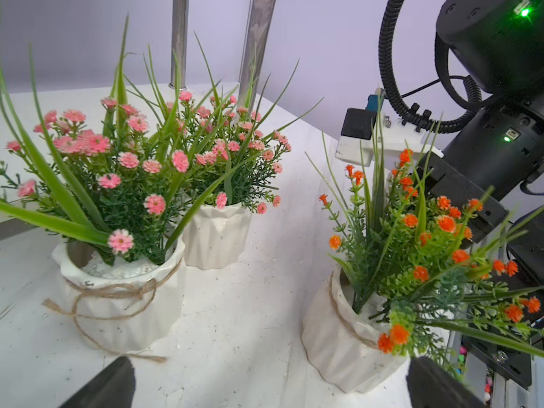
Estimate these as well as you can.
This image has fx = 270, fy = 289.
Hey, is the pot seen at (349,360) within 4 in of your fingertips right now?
No.
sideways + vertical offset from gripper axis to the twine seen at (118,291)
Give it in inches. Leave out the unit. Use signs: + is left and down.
[4.1, 1.4]
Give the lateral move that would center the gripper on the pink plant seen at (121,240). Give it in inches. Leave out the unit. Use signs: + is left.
3.0
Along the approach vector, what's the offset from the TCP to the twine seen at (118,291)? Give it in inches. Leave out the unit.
3.1
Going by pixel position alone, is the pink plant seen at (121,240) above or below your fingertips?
Above.
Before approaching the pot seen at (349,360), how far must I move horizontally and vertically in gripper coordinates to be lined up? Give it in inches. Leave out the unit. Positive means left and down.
[-2.4, 4.6]
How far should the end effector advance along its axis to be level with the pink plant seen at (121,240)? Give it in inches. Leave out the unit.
2.1
